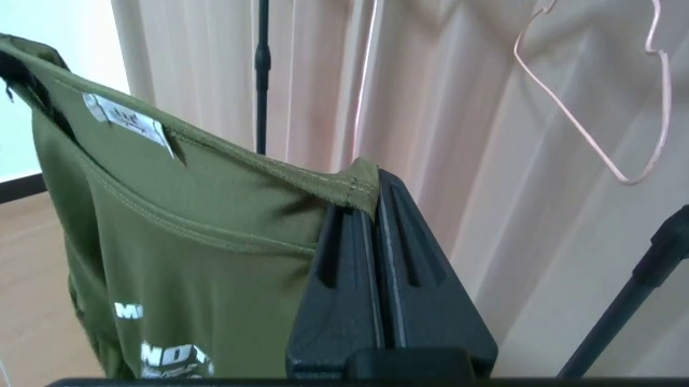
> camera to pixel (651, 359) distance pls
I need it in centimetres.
About 62.0 cm
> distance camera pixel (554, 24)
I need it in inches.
About 20.0 in
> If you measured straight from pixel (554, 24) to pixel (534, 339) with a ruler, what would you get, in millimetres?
About 611 mm
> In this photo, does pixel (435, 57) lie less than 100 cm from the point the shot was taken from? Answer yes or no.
Yes
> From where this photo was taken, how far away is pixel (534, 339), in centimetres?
About 74.1 cm
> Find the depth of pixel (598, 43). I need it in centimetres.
About 49.4 cm
